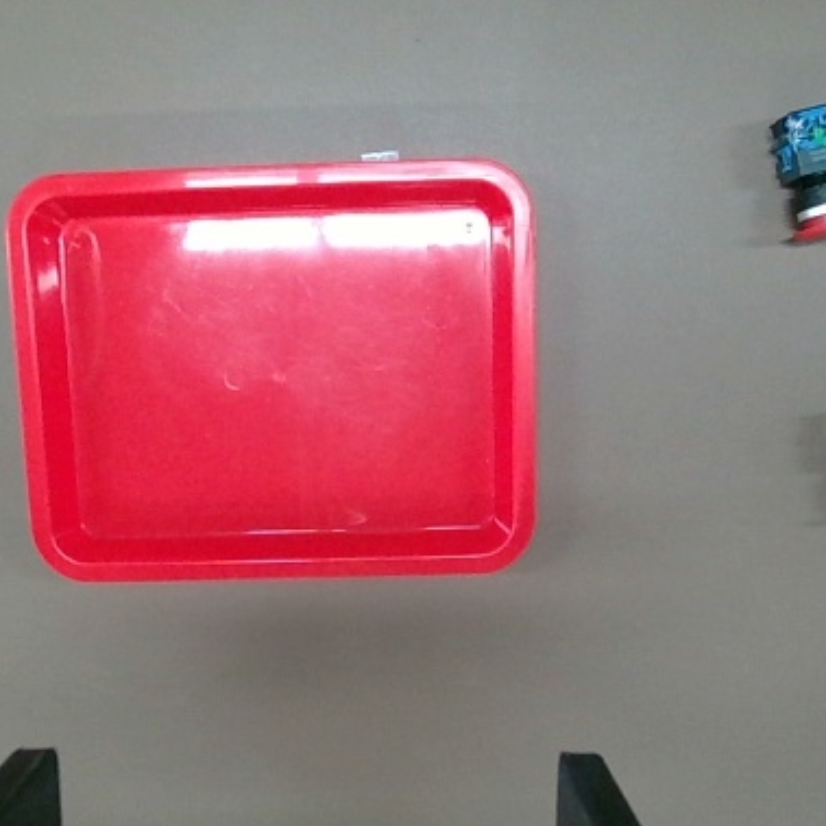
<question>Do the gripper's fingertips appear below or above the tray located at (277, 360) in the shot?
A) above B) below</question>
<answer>B</answer>
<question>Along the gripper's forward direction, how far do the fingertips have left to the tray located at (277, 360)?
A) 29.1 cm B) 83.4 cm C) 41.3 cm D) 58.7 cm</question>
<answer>C</answer>
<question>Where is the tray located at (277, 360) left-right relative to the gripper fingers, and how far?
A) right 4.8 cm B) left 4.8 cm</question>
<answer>B</answer>
